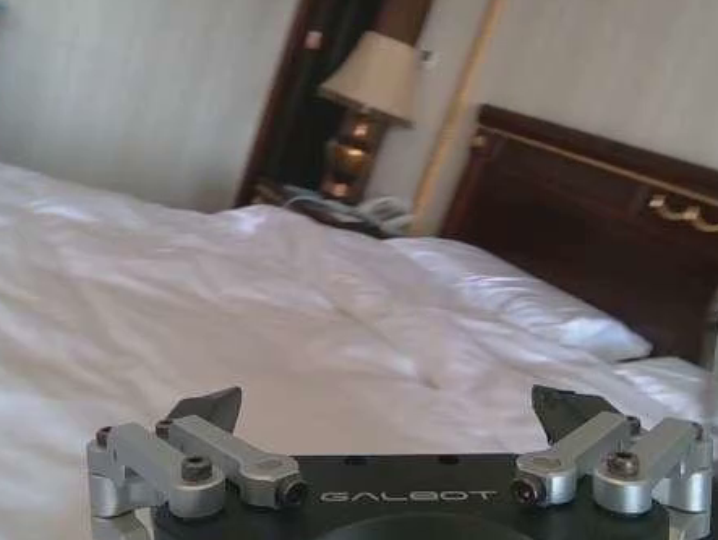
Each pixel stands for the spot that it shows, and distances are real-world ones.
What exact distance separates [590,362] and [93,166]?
9.750ft

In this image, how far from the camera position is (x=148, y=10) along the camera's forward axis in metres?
3.334

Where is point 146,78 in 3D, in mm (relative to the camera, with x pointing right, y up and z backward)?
(-1168, 1055, -3470)

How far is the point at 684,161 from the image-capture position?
190.5 cm

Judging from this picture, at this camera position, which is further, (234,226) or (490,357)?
(234,226)

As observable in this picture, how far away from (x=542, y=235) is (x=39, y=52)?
258.4 centimetres

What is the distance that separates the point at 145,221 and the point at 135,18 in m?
2.279

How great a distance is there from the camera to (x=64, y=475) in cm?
59.8

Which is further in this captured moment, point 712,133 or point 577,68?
point 577,68

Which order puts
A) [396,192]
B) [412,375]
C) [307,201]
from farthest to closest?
1. [396,192]
2. [307,201]
3. [412,375]

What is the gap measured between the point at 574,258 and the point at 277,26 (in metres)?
2.468

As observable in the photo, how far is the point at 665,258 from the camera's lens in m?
1.927

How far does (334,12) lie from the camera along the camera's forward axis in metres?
3.782

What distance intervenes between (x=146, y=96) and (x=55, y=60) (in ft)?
1.623

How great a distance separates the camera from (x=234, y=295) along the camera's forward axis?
125.8 centimetres

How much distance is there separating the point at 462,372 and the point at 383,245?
2.790 ft

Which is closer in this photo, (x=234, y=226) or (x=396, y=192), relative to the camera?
(x=234, y=226)

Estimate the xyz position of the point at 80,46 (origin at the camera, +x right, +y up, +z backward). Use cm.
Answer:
(-142.8, 114.8, -321.5)

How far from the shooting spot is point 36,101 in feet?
10.511

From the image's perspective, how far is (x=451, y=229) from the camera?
2.565 meters

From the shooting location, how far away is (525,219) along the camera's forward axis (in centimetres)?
232.1

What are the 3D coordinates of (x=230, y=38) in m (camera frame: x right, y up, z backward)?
(-0.739, 1.342, -3.643)

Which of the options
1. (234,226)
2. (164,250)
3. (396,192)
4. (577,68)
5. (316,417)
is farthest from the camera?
(396,192)
